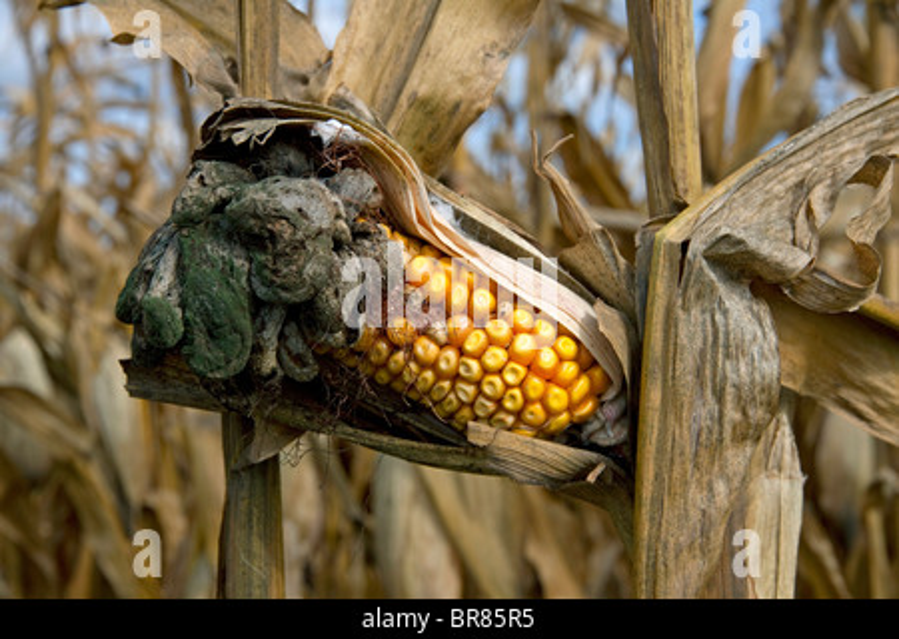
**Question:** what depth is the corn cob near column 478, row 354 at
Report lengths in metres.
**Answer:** ~0.504 m

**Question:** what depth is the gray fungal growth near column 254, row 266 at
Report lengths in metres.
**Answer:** ~0.473 m

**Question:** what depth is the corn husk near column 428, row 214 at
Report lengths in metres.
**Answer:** ~0.505 m

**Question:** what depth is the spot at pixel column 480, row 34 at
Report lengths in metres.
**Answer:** ~0.581 m

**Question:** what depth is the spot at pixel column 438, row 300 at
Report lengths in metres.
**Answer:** ~0.505 m

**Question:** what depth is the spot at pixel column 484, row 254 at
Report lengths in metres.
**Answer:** ~0.517 m

